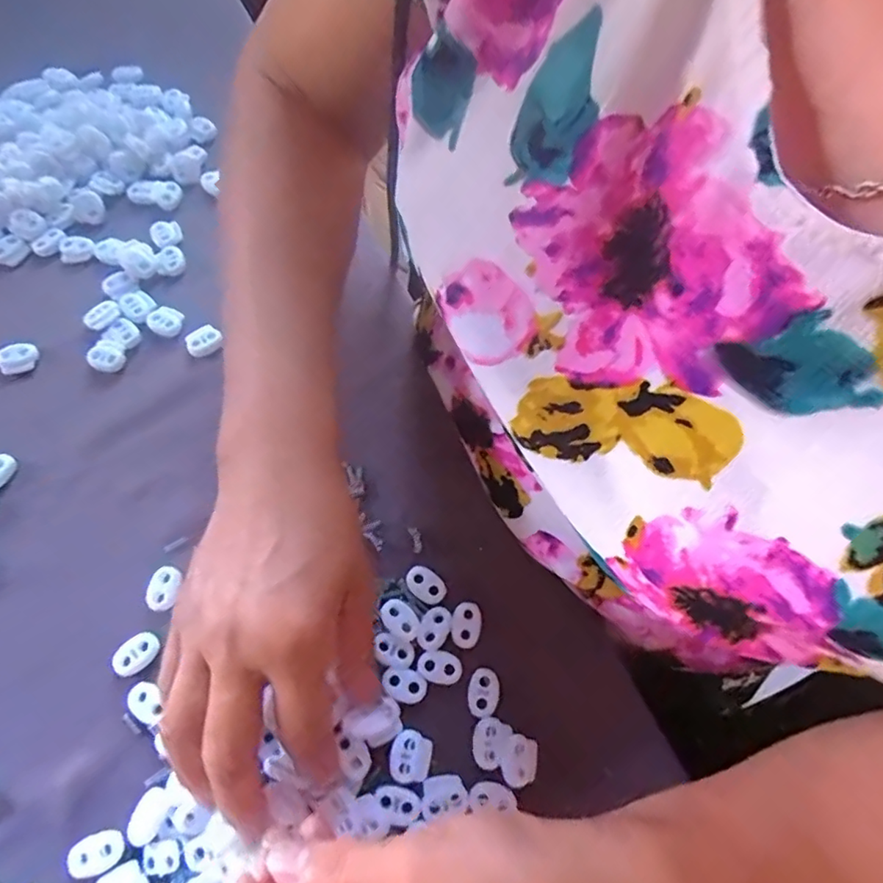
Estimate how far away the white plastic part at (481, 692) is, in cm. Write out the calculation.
Edges: (484, 667), (481, 718)
Physical span ≈ 2.6 cm
Span in the image = sqrt((484 - 481)^2 + (718 - 667)^2) = 51 px
Focal length ≈ 570 px
Depth = focal length * physical span / span in the image = 570 * 2.6 / 51 = 29.1 cm
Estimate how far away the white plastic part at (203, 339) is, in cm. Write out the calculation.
Edges: (187, 350), (221, 333)
Physical span ≈ 2.4 cm
Span in the image = sqrt((221 - 187)^2 + (350 - 333)^2) = 38 px
Depth = focal length * physical span / span in the image = 570 * 2.4 / 38 = 36.0 cm
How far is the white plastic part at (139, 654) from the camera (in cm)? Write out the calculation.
Edges: (115, 673), (156, 635)
Physical span ≈ 2.8 cm
Span in the image = sqrt((156 - 115)^2 + (673 - 635)^2) = 56 px
Depth = focal length * physical span / span in the image = 570 * 2.8 / 56 = 28.5 cm
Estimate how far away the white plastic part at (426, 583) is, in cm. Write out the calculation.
Edges: (408, 571), (443, 599)
Physical span ≈ 2.4 cm
Span in the image = sqrt((443 - 408)^2 + (599 - 571)^2) = 45 px
Depth = focal length * physical span / span in the image = 570 * 2.4 / 45 = 30.4 cm
